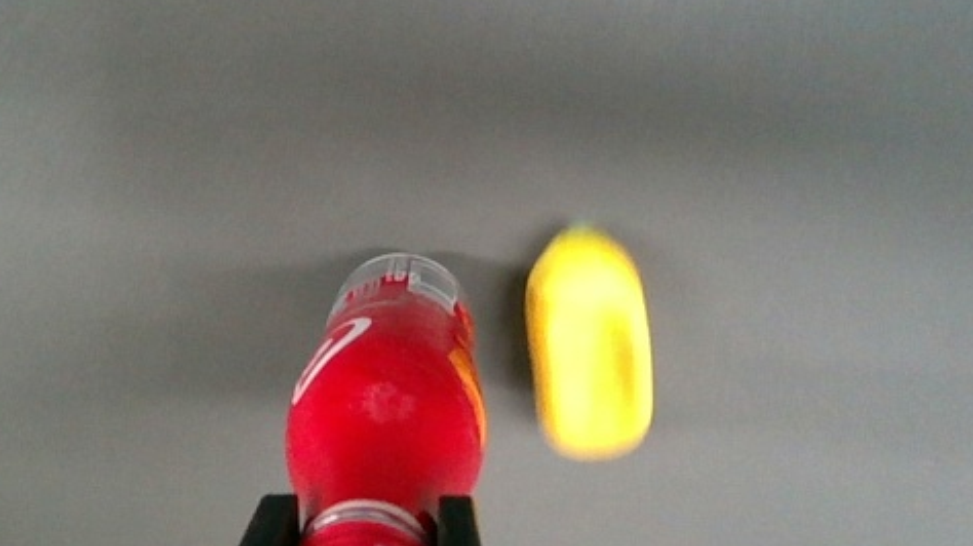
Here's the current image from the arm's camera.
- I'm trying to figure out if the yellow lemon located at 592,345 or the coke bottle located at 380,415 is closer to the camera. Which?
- The coke bottle
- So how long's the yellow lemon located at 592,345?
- 8.7 centimetres
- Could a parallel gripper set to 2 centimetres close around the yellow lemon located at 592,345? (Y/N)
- N
